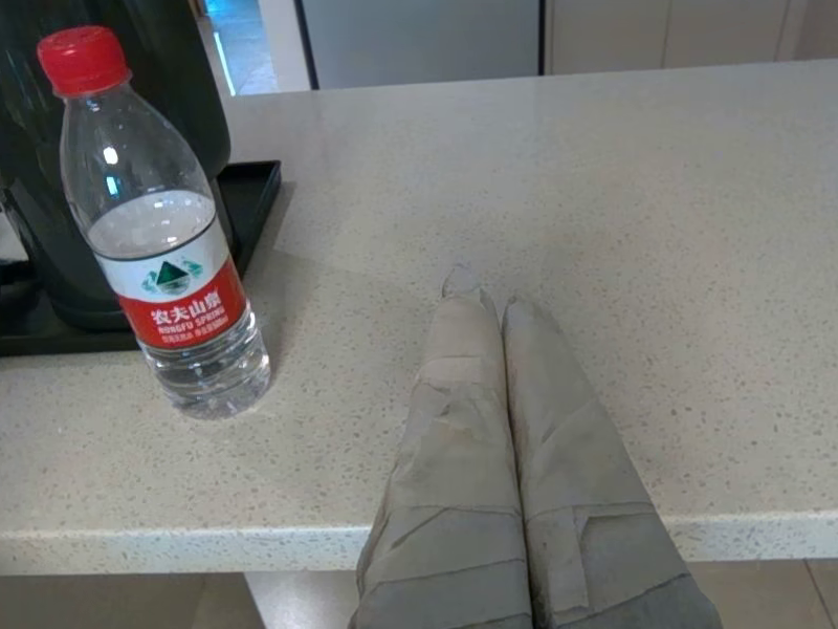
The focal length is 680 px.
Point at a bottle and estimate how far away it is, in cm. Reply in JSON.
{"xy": [132, 175], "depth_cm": 29.2}
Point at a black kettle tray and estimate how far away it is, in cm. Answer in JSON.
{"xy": [30, 332], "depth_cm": 46.2}
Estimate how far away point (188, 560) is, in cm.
34.7
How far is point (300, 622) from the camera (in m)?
1.145
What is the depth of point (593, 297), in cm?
44.2
